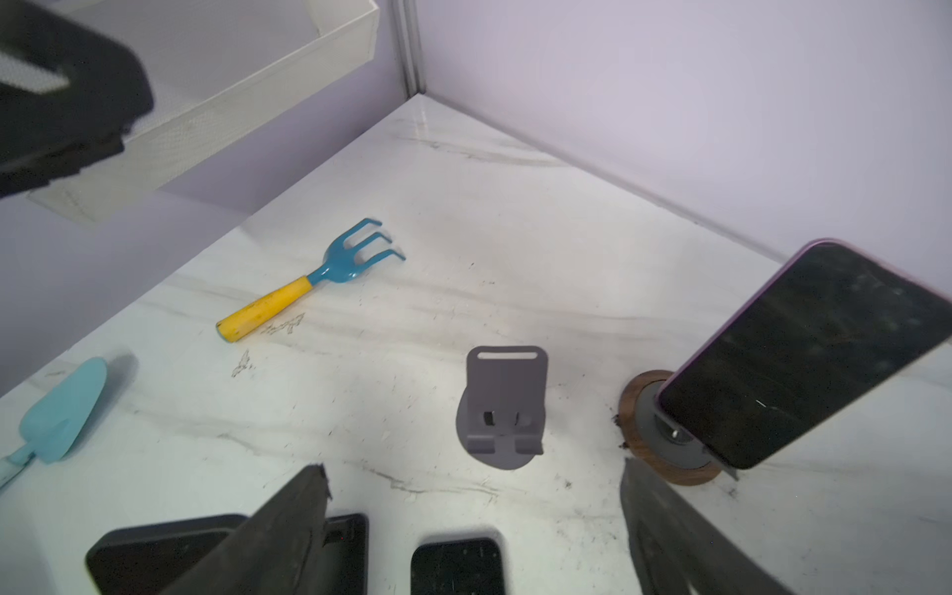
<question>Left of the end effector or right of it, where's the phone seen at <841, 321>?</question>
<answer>Right.</answer>
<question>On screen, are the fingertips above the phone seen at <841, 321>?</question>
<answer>No.</answer>
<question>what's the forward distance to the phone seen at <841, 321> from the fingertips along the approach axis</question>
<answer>9.9 centimetres.</answer>
